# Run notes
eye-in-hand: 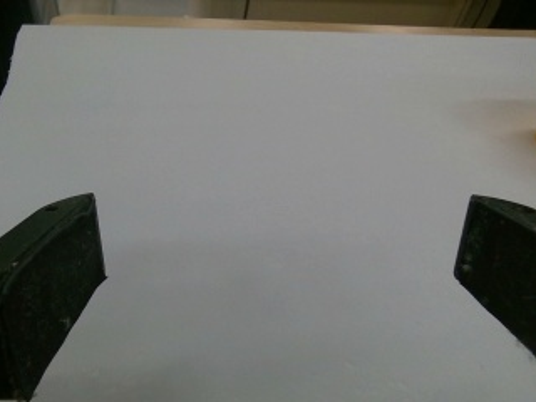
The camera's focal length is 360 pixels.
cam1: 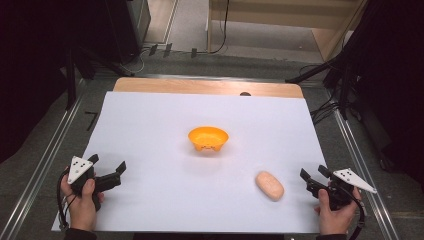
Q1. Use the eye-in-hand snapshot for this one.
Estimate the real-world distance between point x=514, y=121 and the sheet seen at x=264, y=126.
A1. approx. 20.3 centimetres

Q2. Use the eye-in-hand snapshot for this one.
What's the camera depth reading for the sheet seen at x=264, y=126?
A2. approx. 25.4 centimetres

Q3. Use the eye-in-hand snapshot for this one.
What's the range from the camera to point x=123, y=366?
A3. approx. 13.2 centimetres

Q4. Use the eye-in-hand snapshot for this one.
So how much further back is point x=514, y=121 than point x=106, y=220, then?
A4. approx. 12.2 centimetres

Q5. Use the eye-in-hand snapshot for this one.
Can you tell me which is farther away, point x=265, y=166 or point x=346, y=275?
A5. point x=265, y=166

